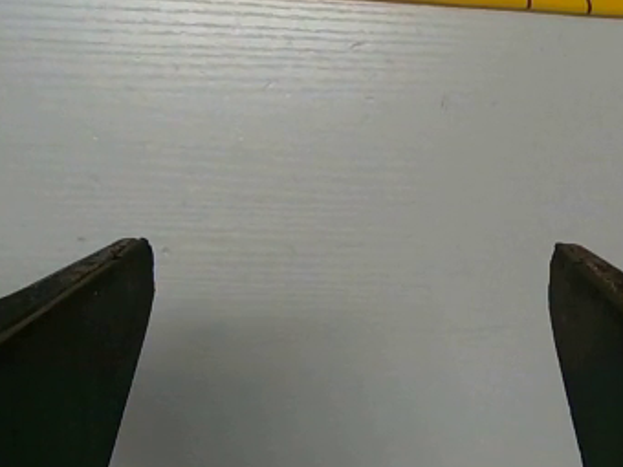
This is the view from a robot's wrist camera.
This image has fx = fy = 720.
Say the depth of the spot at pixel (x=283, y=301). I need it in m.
0.330 m

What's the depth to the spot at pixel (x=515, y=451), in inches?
14.3 in

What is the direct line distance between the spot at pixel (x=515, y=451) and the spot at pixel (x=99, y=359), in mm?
286 mm

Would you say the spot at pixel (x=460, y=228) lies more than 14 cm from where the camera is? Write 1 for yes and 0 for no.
1

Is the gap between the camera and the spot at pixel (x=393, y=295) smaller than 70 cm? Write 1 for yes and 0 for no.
1

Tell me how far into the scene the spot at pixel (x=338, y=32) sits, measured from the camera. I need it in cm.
32.0 cm

